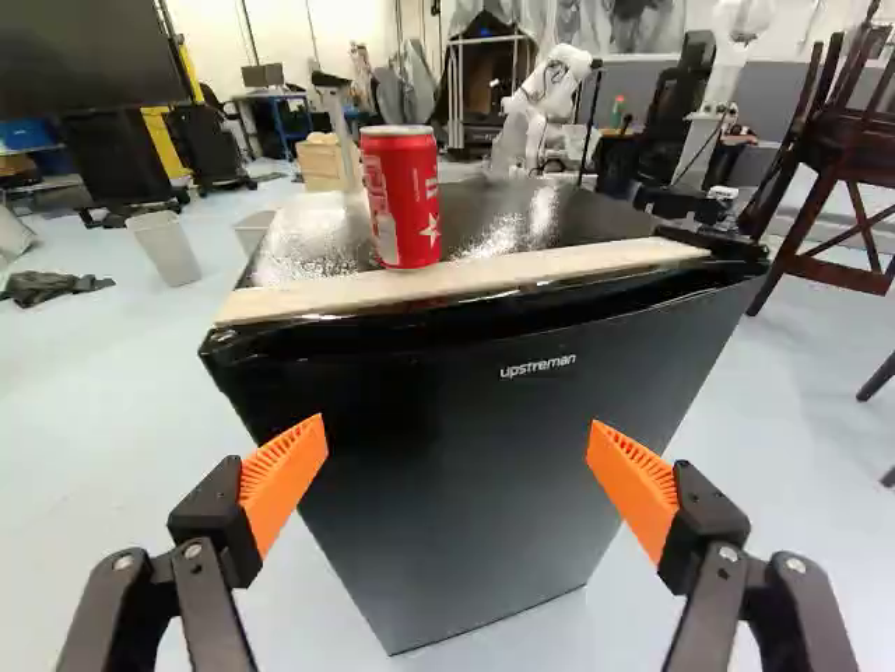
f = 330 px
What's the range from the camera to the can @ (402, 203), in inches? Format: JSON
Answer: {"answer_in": 10.1}
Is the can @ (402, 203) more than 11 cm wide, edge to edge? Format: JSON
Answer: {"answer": false}
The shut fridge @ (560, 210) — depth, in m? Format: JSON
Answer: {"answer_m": 0.441}
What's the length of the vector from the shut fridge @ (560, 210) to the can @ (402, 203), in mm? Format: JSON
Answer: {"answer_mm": 266}
